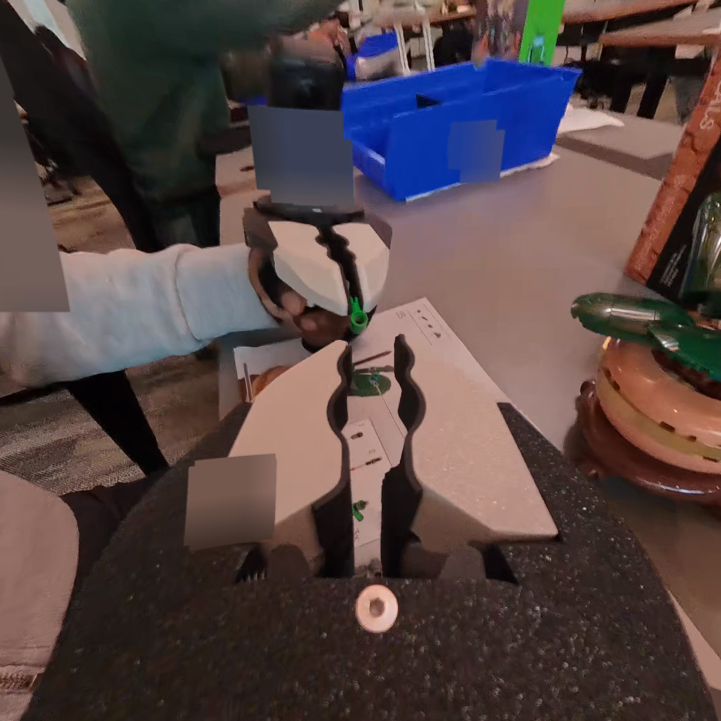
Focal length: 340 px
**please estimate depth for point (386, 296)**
33.8cm.

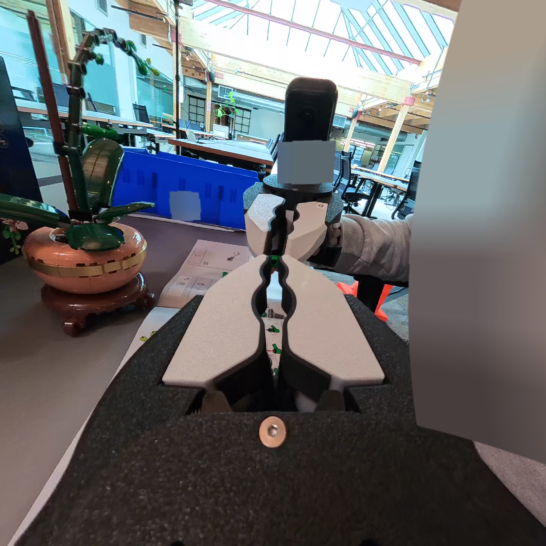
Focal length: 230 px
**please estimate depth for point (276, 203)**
19.8cm.

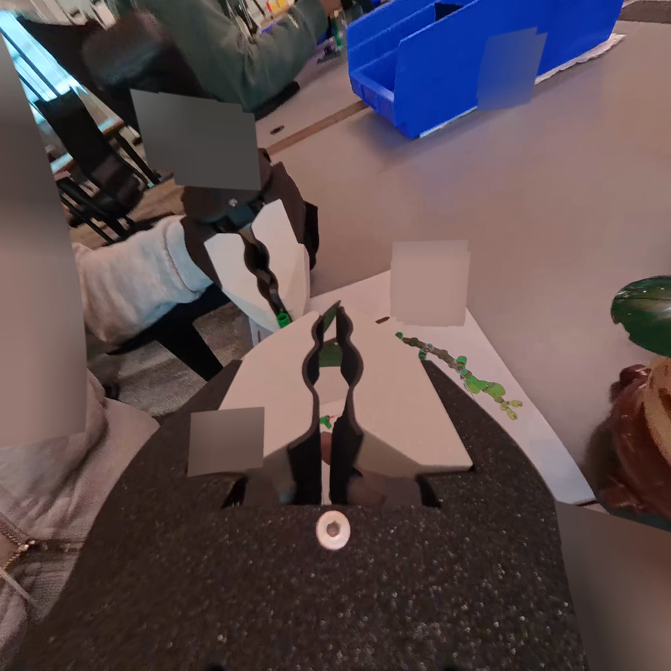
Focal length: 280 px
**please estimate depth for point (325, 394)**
20.9cm.

